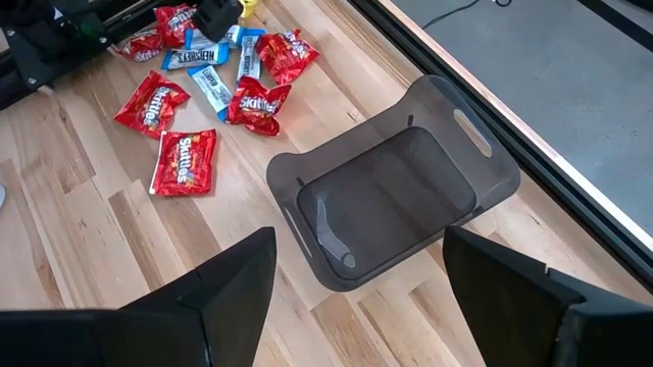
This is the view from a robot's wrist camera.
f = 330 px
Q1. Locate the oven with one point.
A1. There isn't an oven in this view.

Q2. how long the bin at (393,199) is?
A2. Approx. 8.1in

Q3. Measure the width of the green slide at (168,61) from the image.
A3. This photo doesn't show any green slide.

